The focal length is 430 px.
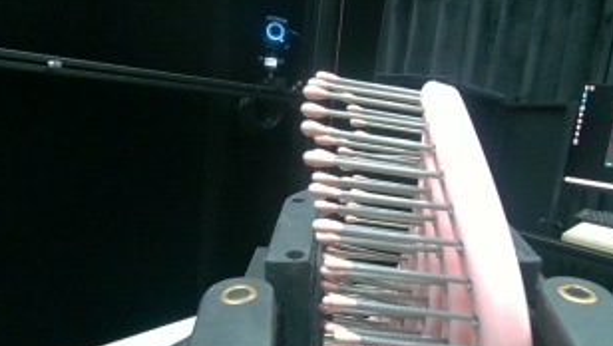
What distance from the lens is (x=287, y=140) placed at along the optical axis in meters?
1.60

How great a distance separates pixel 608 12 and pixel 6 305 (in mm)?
2255

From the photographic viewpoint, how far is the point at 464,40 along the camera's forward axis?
2.06m

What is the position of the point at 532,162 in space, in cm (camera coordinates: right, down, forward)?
(86.8, -4.3, 159.0)

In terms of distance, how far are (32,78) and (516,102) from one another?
1.63 m

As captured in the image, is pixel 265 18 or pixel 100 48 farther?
pixel 265 18

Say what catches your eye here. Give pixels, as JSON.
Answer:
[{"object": "brush", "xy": [464, 253]}]

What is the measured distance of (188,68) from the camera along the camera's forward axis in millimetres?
1306

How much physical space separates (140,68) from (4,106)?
0.31 metres

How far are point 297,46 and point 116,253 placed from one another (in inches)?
34.32

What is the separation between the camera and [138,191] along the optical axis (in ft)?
4.23

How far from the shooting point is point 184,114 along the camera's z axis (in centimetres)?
133.9

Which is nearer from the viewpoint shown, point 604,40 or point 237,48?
point 237,48

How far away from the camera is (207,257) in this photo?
1477 mm

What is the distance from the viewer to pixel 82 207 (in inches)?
47.17

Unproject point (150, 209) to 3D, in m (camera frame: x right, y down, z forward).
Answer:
(-0.457, 0.111, 1.321)

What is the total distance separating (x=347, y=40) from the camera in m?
1.45
